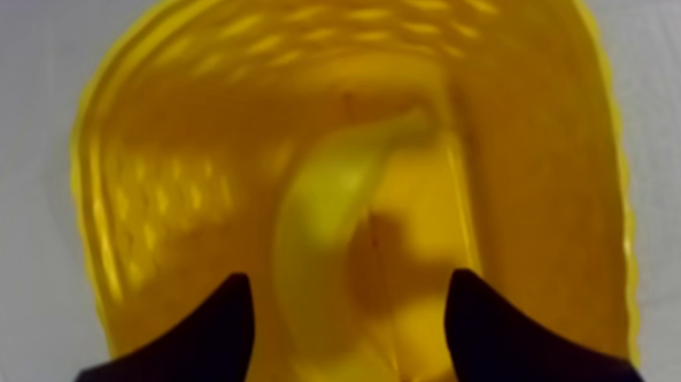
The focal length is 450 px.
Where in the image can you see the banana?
(319, 203)

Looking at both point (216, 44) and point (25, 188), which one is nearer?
point (216, 44)

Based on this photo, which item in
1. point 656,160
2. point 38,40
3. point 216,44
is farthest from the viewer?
point 38,40

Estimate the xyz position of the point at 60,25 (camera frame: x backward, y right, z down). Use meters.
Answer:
(-0.290, -0.228, -0.136)

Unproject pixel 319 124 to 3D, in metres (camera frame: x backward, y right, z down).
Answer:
(-0.228, -0.011, -0.034)

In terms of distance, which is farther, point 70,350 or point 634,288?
point 70,350

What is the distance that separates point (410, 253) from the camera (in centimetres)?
22.8

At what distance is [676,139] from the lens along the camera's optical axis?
0.675 feet

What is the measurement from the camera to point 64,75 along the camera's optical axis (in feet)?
0.955

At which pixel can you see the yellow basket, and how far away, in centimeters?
[153, 180], 18.6 centimeters

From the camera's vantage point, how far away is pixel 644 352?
21.3 centimetres

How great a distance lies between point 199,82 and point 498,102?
0.436ft

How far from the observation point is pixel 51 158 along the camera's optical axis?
0.979 ft

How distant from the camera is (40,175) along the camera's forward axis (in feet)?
0.991

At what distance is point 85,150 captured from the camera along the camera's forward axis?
0.521 feet

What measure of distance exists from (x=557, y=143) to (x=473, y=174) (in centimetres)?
6.4

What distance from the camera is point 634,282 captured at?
215 mm

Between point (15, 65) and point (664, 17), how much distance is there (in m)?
0.497

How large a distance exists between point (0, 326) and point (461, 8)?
46.8 centimetres
